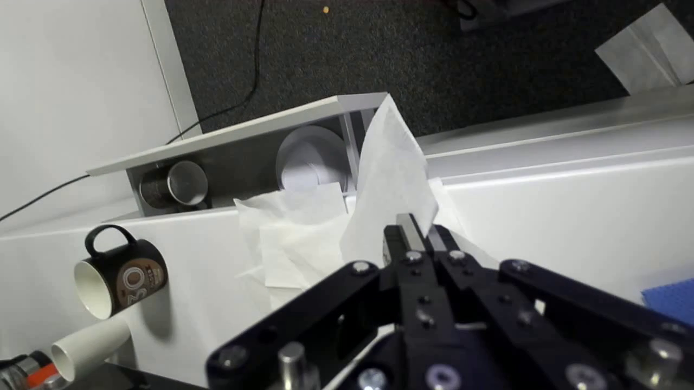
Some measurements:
Of the open drawer at column 244, row 132 and the spot at column 252, row 84, the one nearer the lens is the open drawer at column 244, row 132.
From the viewpoint of this photo, the spot at column 523, row 283 is 11.2 cm away.
Measured from the camera, the spot at column 119, row 107 is 142.2 cm away.
Comparing the spot at column 642, row 196 and the spot at column 152, row 335, the more distant object is the spot at column 152, row 335.
The depth of the spot at column 653, row 45 is 91.2 cm.
Measured point to point, the open drawer at column 244, row 132 and the spot at column 523, row 283 are 45.8 cm apart.
